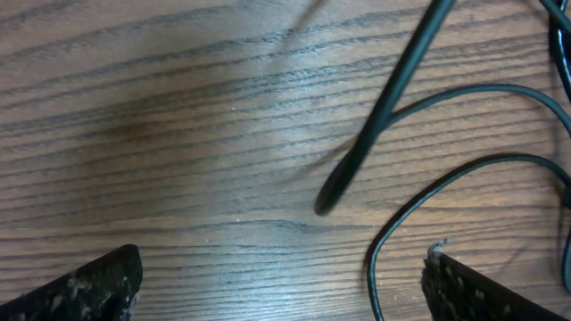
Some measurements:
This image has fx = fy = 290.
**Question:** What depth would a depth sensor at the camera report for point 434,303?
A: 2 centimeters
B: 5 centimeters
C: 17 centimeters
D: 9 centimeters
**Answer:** D

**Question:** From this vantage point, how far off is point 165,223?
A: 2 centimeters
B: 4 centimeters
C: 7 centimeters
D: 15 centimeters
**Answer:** D

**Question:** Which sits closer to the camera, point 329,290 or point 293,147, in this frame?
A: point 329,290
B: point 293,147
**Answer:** B

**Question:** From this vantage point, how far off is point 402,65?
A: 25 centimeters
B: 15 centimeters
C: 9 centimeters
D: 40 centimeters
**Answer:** B

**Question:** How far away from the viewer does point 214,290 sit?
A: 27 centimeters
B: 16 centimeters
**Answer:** B

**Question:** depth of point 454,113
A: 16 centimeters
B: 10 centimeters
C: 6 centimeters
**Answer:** A

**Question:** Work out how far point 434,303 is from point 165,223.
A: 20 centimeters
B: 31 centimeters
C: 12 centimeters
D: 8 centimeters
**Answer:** C

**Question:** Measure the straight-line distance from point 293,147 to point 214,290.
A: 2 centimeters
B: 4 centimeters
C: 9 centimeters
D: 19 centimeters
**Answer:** C

